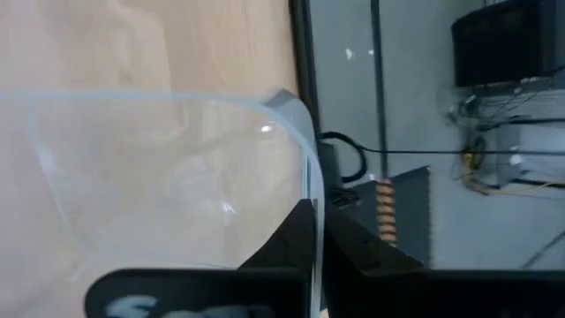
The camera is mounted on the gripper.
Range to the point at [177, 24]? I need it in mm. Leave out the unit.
288
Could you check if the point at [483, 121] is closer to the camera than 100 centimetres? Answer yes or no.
no
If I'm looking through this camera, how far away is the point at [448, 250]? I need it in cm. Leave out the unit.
220.5
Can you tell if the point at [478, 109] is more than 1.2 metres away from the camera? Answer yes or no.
yes
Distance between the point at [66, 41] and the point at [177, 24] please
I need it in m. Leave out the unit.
0.097
